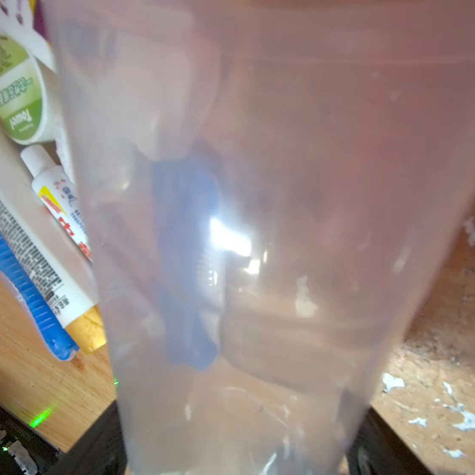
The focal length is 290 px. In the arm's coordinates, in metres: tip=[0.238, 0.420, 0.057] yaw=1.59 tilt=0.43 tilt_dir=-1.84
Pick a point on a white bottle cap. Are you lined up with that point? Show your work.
White bottle cap: at (36, 158)
Spot straight below the gripper: (277, 340)
Offset right in the image ~ -0.118 m
Offset up in the image ~ 0.071 m
Image right, in the arm's axes = (cos(yaw), sin(yaw)) = (cos(1.59), sin(1.59)) = (-0.019, 1.000)
Image up, in the arm's axes = (-sin(yaw), cos(yaw)) = (-1.000, -0.019)
Move = offset right * image right + offset up * image up = -0.118 * (-0.019, 1.000) + 0.071 * (-1.000, -0.019) = (-0.069, -0.119) m
Goal = tip + move = (0.238, 0.420) + (-0.069, -0.119) = (0.169, 0.301) m
Length of the move = sqrt((-0.069)**2 + (-0.119)**2) = 0.138 m
Lined up (within 0.02 m)? 0.138 >= 0.02, so no
